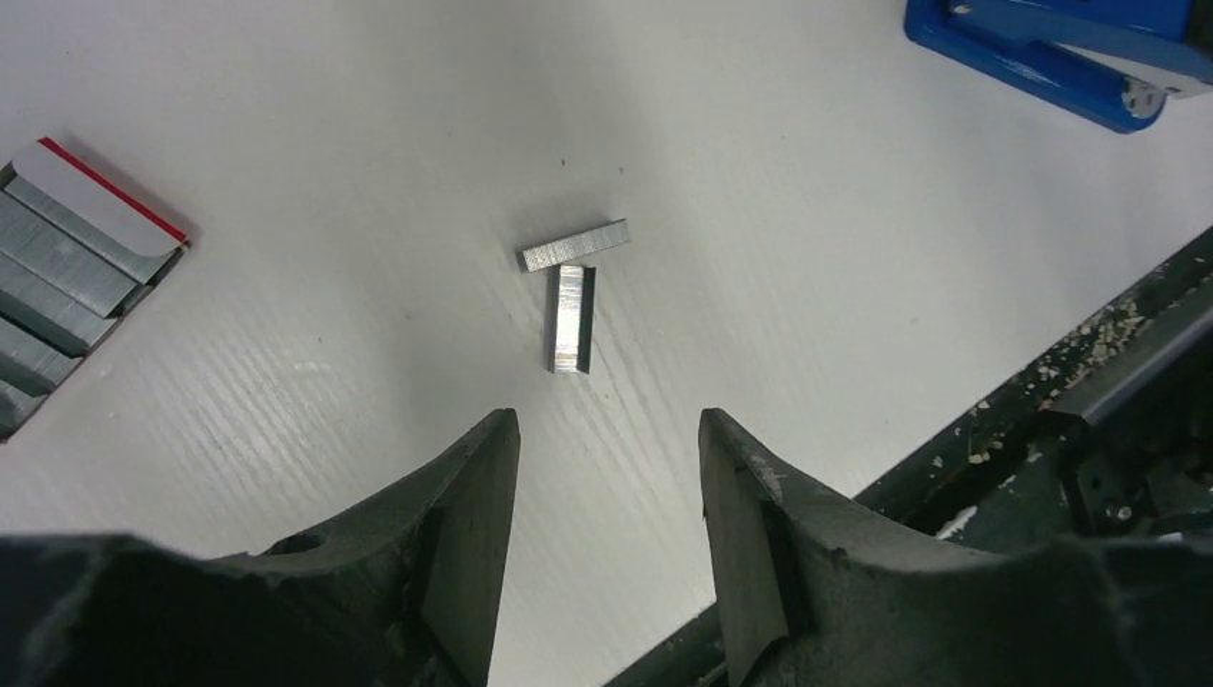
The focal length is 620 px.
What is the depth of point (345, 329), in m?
0.188
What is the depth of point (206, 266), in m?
0.175
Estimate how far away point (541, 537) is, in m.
0.214
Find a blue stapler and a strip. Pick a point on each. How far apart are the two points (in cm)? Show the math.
Blue stapler: at (1105, 56), depth: about 25.3 cm
Strip: at (574, 246), depth: about 20.0 cm
Difference in the image plane: about 23.3 cm
Depth difference = 25.3 - 20.0 = 5.3 cm
Distance = sqrt(difference in the image plane^2 + depth difference^2) = sqrt(23.3^2 + 5.3^2) = 23.9 cm
